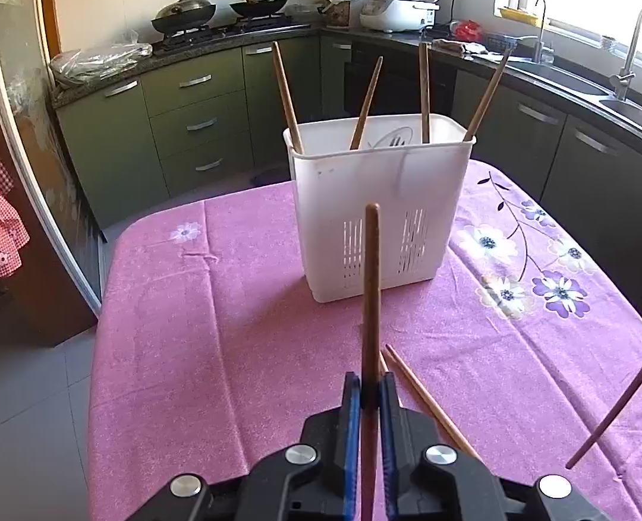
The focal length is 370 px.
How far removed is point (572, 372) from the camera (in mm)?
270

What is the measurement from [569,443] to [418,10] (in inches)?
64.40

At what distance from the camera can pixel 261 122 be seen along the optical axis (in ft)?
5.73

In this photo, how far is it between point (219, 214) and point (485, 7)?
1609 mm

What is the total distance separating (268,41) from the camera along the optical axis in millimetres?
1480

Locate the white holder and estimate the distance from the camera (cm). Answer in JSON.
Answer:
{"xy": [331, 193], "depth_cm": 26.5}

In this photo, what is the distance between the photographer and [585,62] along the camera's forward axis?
99.4 cm

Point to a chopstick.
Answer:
(370,286)

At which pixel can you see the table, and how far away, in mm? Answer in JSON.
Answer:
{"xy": [229, 346], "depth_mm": 322}

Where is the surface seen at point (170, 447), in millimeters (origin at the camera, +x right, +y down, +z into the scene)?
(-126, 145, 249)

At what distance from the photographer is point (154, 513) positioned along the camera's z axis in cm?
5.5

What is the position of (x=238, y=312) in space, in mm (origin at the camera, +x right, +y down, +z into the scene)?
(-82, 50, 351)

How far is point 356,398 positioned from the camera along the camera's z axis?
0.336ft

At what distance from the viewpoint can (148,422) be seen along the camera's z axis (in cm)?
26.5

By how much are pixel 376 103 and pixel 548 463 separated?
143.2 cm

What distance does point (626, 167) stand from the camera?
0.62 m

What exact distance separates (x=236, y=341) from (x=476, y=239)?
297 millimetres

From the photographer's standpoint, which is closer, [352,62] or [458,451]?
[458,451]

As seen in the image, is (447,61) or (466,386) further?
(447,61)

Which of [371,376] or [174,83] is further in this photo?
[174,83]
